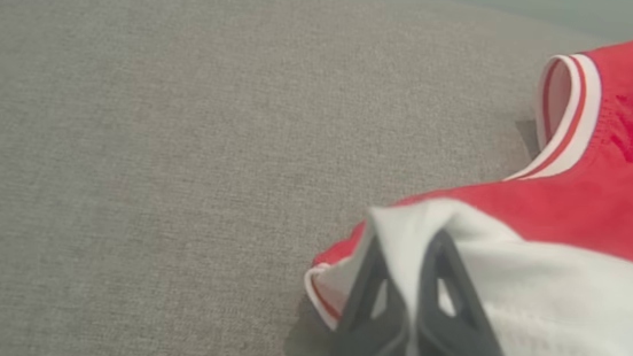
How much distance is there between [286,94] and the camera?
0.278 metres

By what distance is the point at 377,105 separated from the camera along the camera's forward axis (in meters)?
0.284

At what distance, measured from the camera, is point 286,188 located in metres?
0.232

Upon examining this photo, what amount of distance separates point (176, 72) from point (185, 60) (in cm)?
1.2

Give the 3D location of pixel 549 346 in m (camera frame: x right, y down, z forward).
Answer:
(0.041, 0.030, 0.094)

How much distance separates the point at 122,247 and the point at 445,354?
155 millimetres

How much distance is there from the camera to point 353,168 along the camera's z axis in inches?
9.72

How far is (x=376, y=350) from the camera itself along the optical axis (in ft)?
0.246

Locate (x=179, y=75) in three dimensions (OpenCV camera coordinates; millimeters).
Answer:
(-61, -47, 277)

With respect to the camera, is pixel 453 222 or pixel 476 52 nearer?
pixel 453 222

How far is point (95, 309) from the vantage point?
0.188 metres

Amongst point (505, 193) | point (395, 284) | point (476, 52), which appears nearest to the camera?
point (395, 284)

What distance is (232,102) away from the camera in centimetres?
26.7

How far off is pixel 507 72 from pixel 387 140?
12.3 centimetres

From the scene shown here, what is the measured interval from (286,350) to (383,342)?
0.115 metres

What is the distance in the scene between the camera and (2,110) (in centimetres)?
24.4

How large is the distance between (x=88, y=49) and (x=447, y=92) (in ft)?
0.575

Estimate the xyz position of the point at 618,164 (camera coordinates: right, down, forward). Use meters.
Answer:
(0.135, -0.006, 0.236)

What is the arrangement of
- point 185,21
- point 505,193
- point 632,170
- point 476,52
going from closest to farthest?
point 505,193 → point 632,170 → point 185,21 → point 476,52

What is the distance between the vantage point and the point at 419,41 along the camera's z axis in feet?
1.135

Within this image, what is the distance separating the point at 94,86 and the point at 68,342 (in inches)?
4.76

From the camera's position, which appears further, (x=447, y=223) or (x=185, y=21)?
(x=185, y=21)
